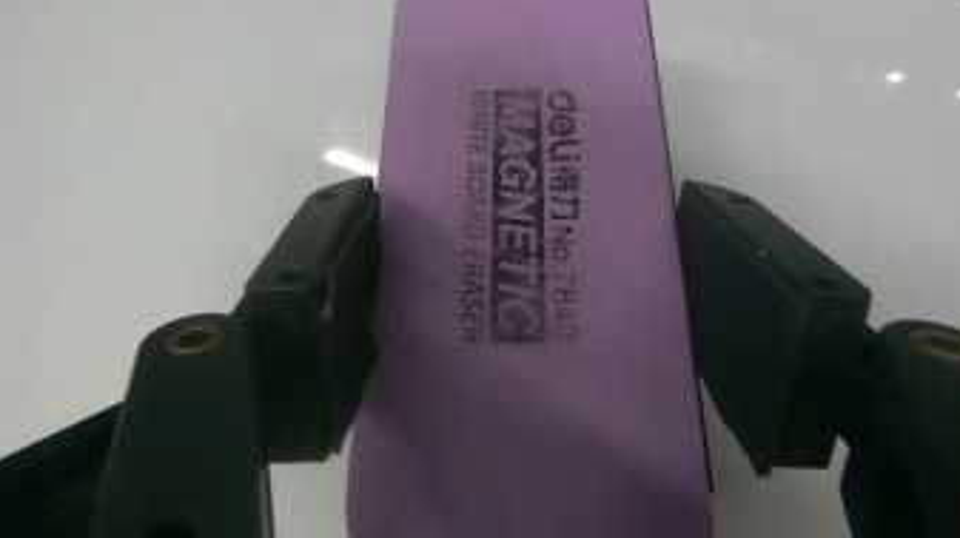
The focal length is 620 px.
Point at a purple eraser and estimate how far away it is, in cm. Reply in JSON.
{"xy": [528, 439], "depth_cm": 7.6}
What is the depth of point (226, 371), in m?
0.060
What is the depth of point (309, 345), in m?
0.068
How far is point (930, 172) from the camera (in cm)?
14.4
